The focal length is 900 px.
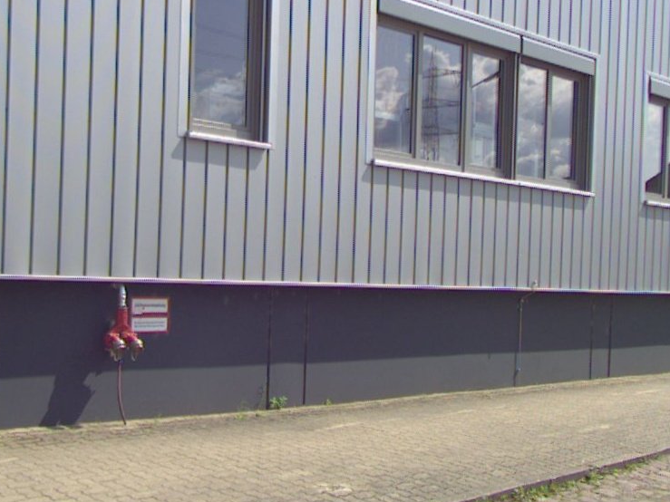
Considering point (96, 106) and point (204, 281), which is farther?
point (204, 281)

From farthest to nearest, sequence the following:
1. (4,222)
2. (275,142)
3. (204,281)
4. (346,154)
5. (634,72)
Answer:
(634,72)
(346,154)
(275,142)
(204,281)
(4,222)

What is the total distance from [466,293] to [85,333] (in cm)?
528

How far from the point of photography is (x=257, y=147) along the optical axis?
28.2 ft

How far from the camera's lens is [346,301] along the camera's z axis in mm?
9837

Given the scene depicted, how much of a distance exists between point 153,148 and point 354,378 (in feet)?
11.7

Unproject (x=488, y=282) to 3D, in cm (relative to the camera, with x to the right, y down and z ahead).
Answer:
(182, 38, 1136)

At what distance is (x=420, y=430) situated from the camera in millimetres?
8449

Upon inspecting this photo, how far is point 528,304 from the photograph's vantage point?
12.3m

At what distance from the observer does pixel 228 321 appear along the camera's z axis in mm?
8672

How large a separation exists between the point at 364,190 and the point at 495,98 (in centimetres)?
360

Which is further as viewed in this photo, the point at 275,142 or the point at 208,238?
the point at 275,142

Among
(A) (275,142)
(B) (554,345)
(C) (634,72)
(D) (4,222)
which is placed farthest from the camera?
(C) (634,72)

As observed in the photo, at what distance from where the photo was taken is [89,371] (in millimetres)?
7544

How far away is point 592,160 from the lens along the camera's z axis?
13.1 m

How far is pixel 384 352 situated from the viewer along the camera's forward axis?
33.8 feet

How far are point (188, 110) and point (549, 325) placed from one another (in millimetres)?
6621

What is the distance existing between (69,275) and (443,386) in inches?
209

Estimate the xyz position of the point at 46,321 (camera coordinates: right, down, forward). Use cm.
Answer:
(-241, 56, 725)

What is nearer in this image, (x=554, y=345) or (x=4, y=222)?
(x=4, y=222)

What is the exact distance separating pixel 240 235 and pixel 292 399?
184 cm

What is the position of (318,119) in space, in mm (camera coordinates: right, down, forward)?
(-190, -1281, 9256)

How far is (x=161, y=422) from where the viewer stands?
26.2 ft
